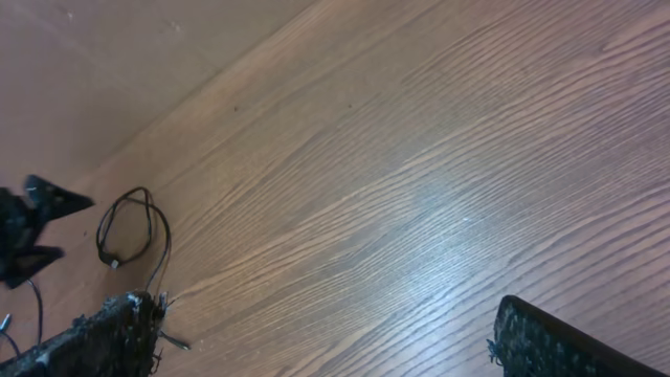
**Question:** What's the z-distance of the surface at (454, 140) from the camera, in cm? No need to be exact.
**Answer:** 44

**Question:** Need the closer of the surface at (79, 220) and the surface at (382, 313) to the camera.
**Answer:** surface at (382, 313)

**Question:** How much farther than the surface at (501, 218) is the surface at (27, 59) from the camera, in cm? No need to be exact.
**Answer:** 14

